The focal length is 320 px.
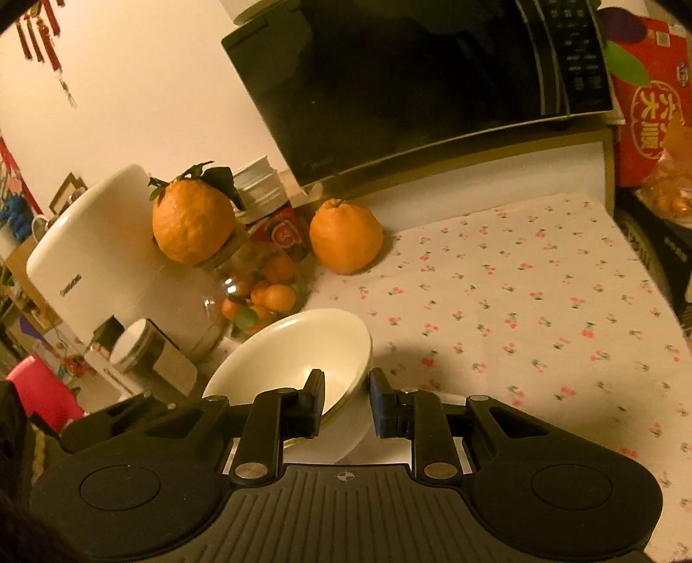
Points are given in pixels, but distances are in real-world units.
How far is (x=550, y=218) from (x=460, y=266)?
14.7cm

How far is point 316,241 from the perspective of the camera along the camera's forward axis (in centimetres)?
41.3

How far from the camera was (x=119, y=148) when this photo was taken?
65.6cm

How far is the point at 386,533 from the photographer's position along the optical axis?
0.041m

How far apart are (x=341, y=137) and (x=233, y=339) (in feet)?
0.996

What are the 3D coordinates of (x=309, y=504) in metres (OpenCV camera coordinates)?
(-0.007, 0.035, 0.048)

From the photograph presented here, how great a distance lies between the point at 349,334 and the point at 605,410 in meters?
0.200

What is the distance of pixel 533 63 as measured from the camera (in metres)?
0.243

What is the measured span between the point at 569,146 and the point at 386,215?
300 millimetres

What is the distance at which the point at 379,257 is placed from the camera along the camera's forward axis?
0.439 meters

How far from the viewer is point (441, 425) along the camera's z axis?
75mm

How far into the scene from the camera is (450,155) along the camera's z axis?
39.7 cm

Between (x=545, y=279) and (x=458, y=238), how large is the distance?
139mm

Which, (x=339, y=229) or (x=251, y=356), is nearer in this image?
(x=251, y=356)

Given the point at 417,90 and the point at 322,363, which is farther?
the point at 417,90

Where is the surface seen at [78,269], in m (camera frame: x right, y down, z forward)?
(-0.334, -0.038, 0.298)

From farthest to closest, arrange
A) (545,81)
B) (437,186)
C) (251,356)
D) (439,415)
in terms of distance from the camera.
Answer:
(437,186)
(545,81)
(251,356)
(439,415)

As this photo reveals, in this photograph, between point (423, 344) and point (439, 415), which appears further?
point (423, 344)

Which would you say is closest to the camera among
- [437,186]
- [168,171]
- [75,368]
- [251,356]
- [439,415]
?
[439,415]

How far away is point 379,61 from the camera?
0.941 ft

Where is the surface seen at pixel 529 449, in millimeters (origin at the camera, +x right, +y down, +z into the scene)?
(41, 33, 58)

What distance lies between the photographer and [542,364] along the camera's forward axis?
0.229 m

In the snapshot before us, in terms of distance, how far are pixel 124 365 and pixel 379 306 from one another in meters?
0.301
